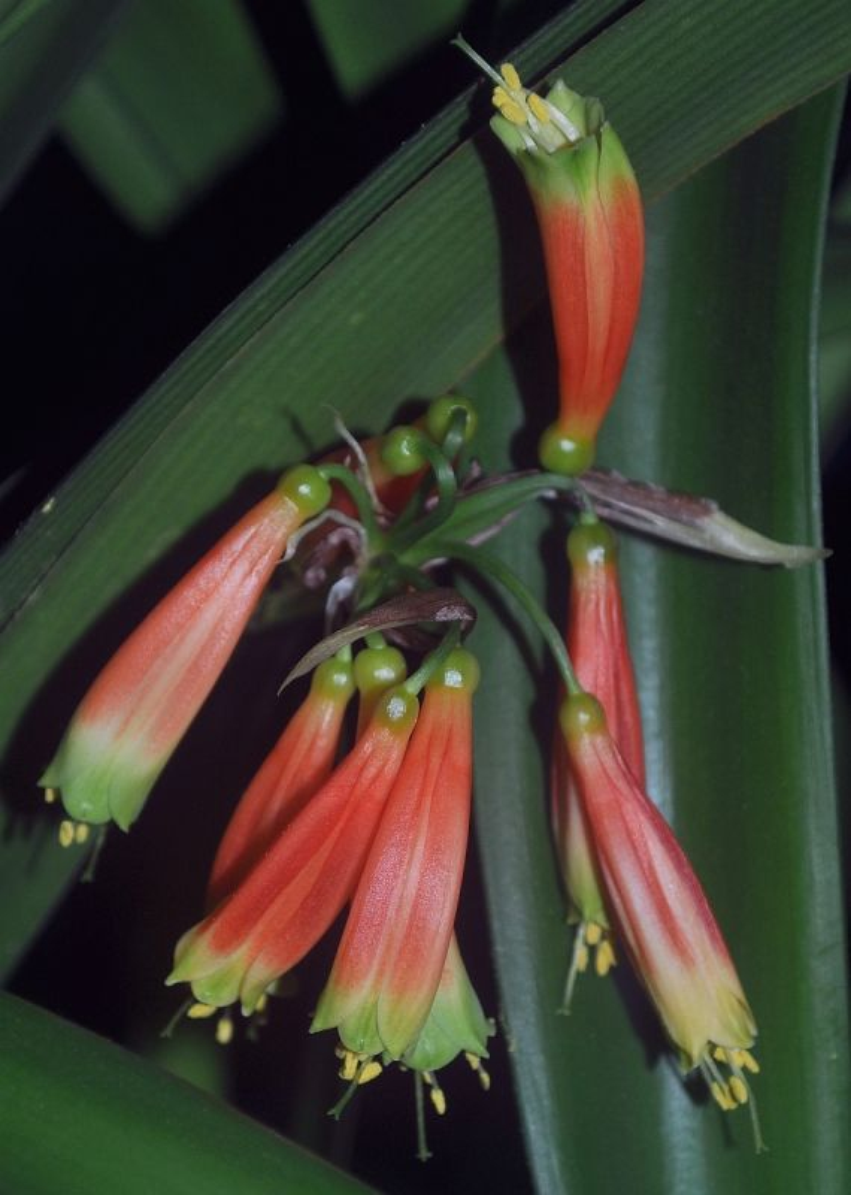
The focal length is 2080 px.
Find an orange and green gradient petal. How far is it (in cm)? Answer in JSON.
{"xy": [663, 913], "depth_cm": 16.2}
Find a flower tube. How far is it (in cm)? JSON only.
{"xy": [624, 722], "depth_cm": 17.1}
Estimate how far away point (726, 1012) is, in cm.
16.2
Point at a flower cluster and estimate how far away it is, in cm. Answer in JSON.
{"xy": [421, 693], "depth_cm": 17.4}
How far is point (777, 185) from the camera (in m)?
0.179
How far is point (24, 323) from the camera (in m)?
0.203
